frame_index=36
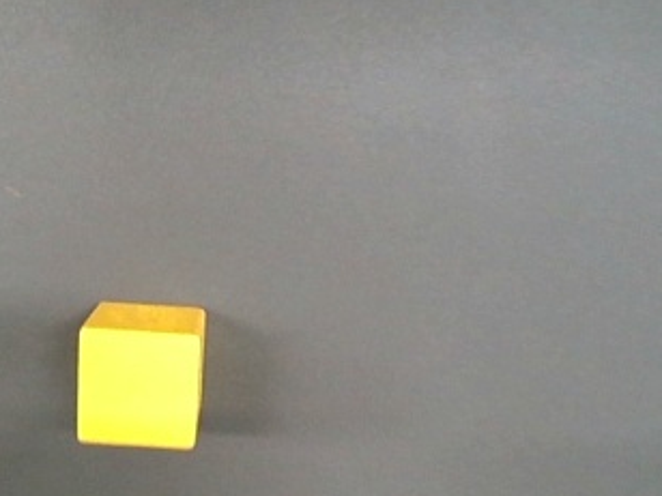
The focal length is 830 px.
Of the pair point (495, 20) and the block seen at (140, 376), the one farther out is point (495, 20).
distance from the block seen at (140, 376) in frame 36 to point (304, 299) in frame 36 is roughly 9 cm
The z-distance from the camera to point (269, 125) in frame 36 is 37 cm.
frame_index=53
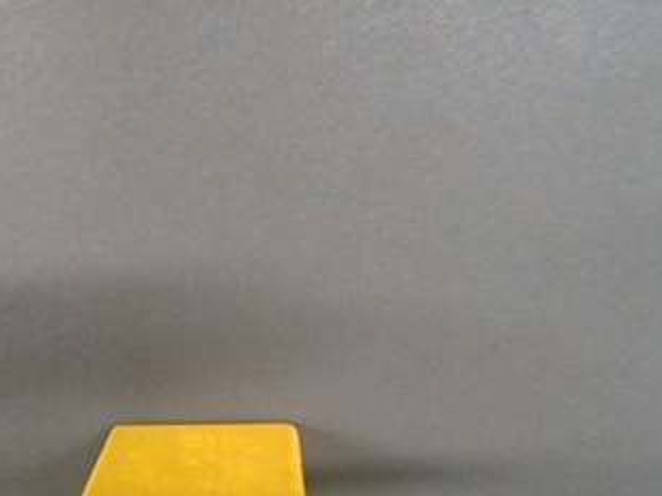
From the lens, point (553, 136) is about 21 cm away.
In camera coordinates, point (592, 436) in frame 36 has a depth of 40 cm.
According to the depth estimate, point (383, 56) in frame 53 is 21 cm from the camera.
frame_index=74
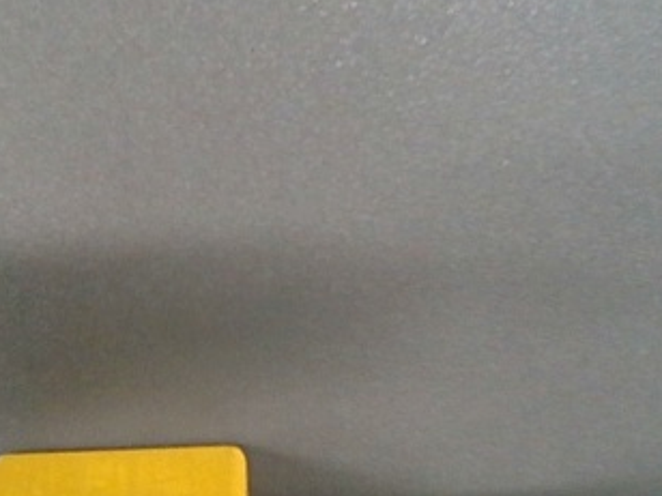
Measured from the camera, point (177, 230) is 15 cm away.
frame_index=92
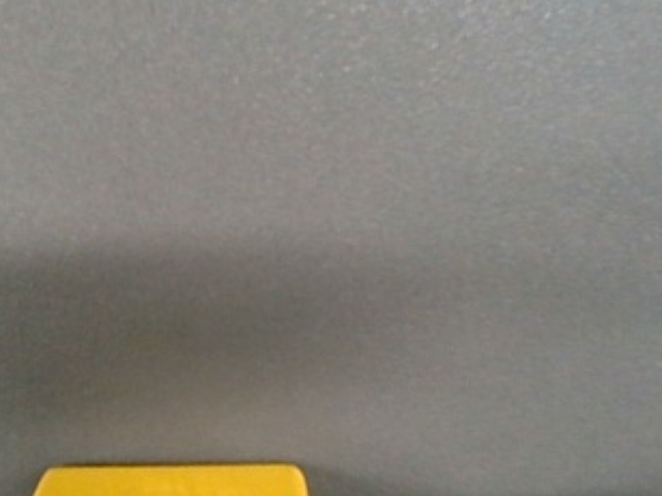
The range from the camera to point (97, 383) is 15 cm.
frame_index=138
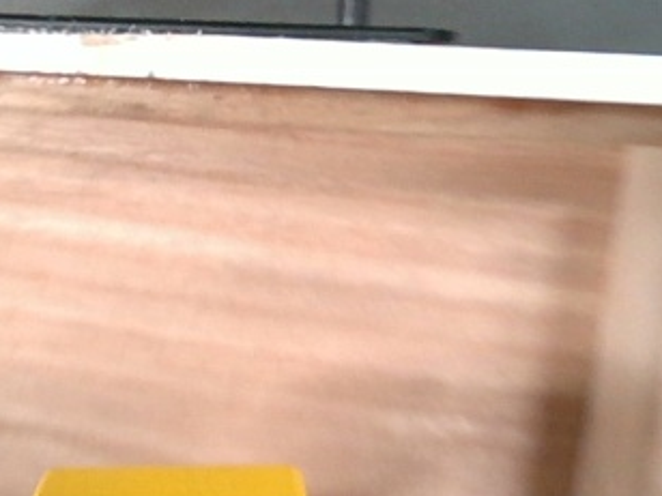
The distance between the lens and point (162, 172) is 25 cm.
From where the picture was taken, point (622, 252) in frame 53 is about 22 cm away.
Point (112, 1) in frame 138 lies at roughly 33 cm from the camera.
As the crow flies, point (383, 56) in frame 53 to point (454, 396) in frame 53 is 9 cm.
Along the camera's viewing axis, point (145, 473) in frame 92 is 15 cm out.
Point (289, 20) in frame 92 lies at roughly 14 cm from the camera.
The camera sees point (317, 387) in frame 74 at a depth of 16 cm.
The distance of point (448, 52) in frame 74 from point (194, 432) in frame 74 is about 8 cm.
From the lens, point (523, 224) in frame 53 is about 22 cm away.
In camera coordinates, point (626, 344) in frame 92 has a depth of 16 cm.
